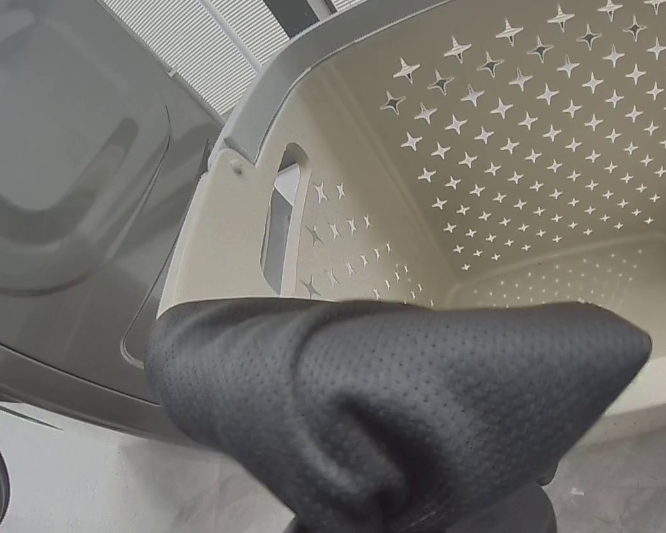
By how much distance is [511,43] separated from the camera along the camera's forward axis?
0.654ft

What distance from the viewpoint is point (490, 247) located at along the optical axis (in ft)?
1.23

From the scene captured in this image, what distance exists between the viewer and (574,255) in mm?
361

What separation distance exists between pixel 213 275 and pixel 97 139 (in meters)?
0.25

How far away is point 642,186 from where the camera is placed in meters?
0.26

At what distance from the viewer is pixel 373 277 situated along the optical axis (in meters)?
0.28

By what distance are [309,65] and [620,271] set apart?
1.302 feet

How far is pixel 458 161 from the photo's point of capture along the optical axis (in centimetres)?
28.8

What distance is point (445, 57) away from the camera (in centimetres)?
21.7

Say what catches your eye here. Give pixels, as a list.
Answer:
- black perforated garment (380,410)

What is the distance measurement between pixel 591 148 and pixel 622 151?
34 mm

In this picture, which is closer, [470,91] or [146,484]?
[470,91]

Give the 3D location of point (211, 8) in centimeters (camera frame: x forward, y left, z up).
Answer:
(59.2, 25.6, 53.8)

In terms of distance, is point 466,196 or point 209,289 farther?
point 466,196

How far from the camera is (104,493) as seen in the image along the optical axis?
1.994ft

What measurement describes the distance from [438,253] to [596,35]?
0.27m

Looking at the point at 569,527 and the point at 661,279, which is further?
the point at 661,279

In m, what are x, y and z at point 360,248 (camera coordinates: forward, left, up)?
(0.266, -0.022, 0.015)
